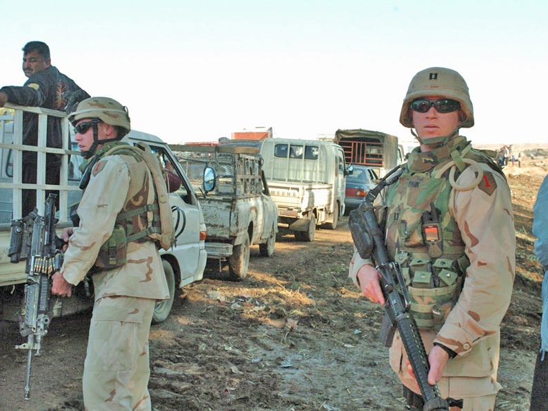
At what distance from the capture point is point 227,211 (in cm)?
822

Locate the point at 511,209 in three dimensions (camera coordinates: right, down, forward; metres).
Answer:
(0.87, 0.02, 2.16)

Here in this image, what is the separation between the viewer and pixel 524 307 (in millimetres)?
7928

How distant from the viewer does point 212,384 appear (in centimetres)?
463

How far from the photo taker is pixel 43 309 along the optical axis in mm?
3143

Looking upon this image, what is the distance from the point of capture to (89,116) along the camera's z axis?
325cm

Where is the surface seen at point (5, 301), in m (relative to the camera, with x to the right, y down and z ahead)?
(-1.98, 0.71, 4.33)

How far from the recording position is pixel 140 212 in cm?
322

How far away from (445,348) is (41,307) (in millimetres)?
2148

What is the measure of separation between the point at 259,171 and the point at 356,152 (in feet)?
47.3

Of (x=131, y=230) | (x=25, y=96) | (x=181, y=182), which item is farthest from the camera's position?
(x=181, y=182)

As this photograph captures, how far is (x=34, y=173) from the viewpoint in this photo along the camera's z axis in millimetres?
4495

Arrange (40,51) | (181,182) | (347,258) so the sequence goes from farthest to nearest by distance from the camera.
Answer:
(347,258) → (181,182) → (40,51)

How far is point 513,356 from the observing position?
18.7 ft

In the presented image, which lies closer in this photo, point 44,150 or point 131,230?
point 131,230

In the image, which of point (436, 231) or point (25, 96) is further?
point (25, 96)

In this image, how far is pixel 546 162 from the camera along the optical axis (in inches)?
2614

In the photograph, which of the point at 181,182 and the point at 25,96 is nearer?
the point at 25,96

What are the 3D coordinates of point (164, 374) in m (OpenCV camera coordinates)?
(-0.89, 1.37, 4.79)

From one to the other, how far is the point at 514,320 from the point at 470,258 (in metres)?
5.59

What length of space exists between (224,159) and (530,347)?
4748 millimetres

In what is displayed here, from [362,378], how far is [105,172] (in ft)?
9.83

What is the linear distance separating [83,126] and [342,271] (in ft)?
24.1
